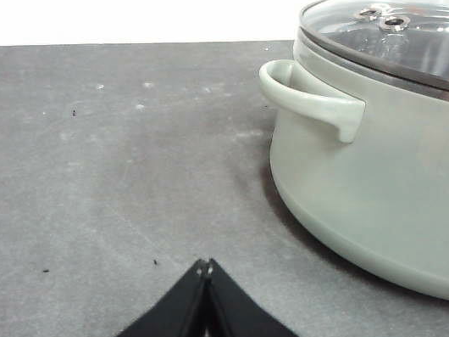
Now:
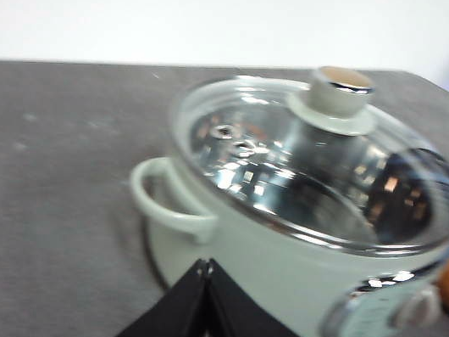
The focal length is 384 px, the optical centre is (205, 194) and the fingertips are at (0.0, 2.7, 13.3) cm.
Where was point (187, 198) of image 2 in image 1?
[325, 88]
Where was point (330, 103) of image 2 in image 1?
out of view
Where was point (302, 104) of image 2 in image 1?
out of view
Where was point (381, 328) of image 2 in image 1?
out of view
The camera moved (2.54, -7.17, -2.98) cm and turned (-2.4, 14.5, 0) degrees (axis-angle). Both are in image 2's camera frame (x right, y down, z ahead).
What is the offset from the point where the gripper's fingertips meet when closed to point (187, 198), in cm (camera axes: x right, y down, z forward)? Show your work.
In image 1: (325, 88)
Lens distortion: small
Without the rotation = (325, 88) rotated by (2.4, -14.5, 0) degrees = (225, 76)
Disparity in y = 76 − 198 = -122 px
Pixels from centre = 76 − 194 = -118 px
Depth = (focal length × move down − pixels from centre × move ahead) ÷ disparity = (384 × (-7.17) − (-118) × (-2.98)) ÷ (-122) = (-2753.28 − 351.64) ÷ (-122) = -3104.92 ÷ (-122) = 25.5 cm
Right of the camera = (x − centre x) × depth ÷ focal length = (187 − 205) × 25.5 ÷ 384 = -1.2 cm
Down from the camera = (y − centre y) × depth ÷ focal length = (198 − 194) × 25.5 ÷ 384 = 0.3 cm
From the fingertips = (right, down, depth) − fingertips = (-1.2, 0.3, 25.5) − (0.0, 2.7, 13.3) = (-1.2, -2.4, 12.2) cm
Between the fingers? no
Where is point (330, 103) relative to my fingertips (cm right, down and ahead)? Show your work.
In image 1: out of view, so can't triangulate
Estimated depth ≈ 27.0 cm
Right of the camera = (x − centre x) × depth ÷ focal length = (330 − 205) × 27.0 ÷ 384 = 8.8 cm
Down from the camera = (y − centre y) × depth ÷ focal length = (103 − 194) × 27.0 ÷ 384 = -6.4 cm
From the fingertips = (right, down, depth) − fingertips = (8.8, -6.4, 27.0) − (0.0, 2.7, 13.3) = (8.8, -9.1, 13.7) cm
Between the fingers? no
